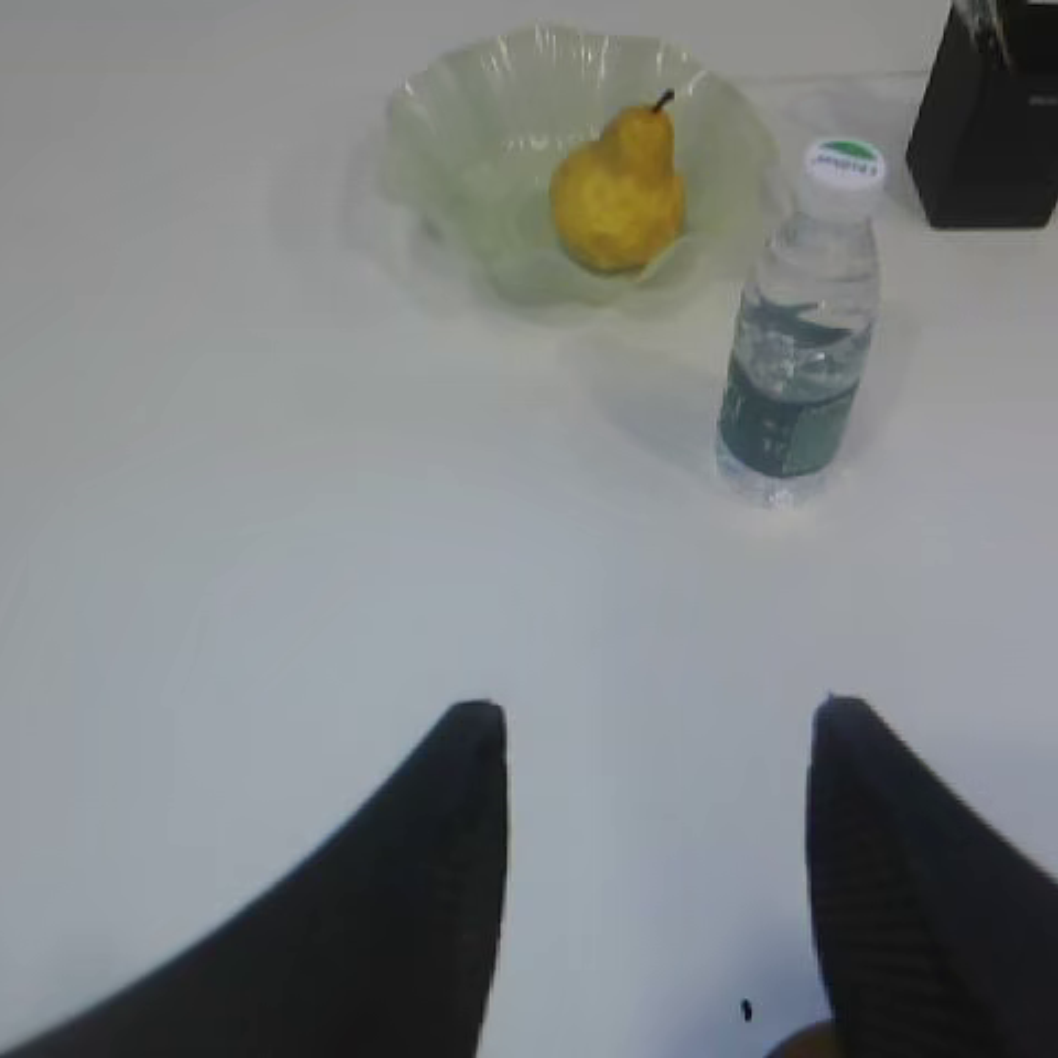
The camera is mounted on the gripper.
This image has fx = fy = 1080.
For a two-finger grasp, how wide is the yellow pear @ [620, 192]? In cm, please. 7.0 cm
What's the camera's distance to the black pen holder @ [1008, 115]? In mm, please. 578 mm
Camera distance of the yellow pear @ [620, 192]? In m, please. 0.552 m
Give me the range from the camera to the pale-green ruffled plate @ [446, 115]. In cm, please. 60.2 cm
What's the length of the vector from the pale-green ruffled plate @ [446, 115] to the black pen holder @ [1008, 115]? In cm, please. 30.3 cm
